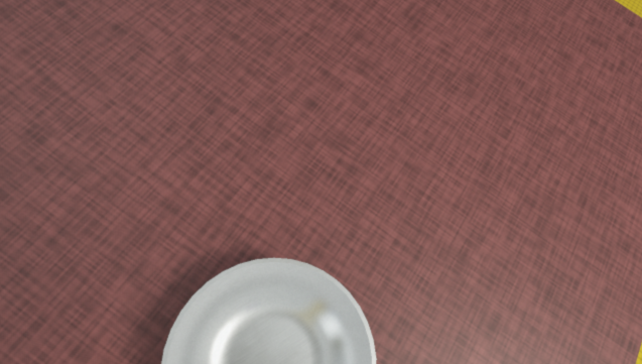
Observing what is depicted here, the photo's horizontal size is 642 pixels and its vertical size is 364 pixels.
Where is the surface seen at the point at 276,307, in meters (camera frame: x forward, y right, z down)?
(0.302, -0.034, 0.097)

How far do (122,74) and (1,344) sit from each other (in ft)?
0.75

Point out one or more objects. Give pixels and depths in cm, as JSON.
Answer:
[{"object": "bowl", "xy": [269, 357], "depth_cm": 28.8}]

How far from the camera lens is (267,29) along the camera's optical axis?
1.319 feet

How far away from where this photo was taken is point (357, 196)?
0.35 meters

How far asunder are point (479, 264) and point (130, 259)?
0.29 metres

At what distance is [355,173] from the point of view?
35.9 centimetres

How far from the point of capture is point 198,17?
393 mm

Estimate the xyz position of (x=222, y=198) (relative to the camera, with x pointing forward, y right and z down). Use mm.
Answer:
(331, -82, 14)

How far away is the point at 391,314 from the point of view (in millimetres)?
318

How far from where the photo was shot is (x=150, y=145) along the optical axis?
1.107 ft

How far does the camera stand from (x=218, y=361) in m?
0.28

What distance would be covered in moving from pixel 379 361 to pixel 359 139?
19.4 centimetres

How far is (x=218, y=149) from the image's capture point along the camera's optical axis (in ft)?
1.14
